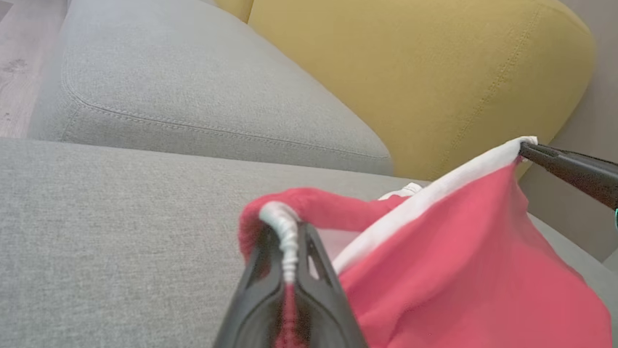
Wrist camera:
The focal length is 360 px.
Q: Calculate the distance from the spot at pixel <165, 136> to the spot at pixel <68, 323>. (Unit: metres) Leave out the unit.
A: 0.331
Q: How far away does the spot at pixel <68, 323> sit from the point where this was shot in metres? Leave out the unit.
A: 0.127
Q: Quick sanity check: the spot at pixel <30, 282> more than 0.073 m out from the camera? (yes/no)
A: Yes.
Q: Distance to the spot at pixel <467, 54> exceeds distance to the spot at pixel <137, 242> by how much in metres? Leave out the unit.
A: 0.490
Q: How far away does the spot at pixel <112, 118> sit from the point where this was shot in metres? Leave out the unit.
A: 0.400
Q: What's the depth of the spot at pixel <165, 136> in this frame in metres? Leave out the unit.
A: 0.430
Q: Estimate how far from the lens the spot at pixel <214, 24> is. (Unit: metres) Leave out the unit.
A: 0.935
